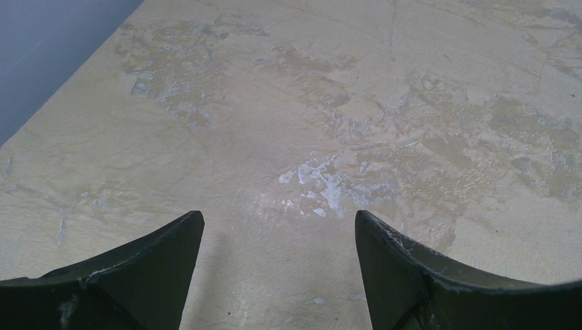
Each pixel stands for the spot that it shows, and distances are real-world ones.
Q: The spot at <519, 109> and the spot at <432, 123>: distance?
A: About 0.078 m.
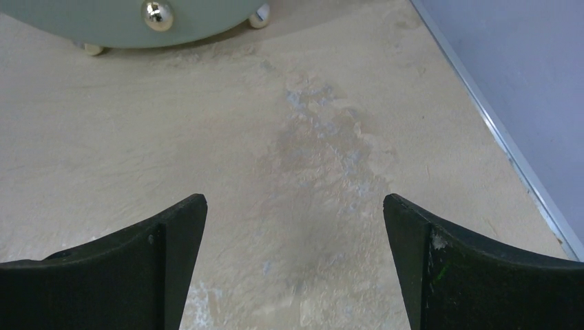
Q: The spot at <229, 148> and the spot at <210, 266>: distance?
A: About 0.092 m.
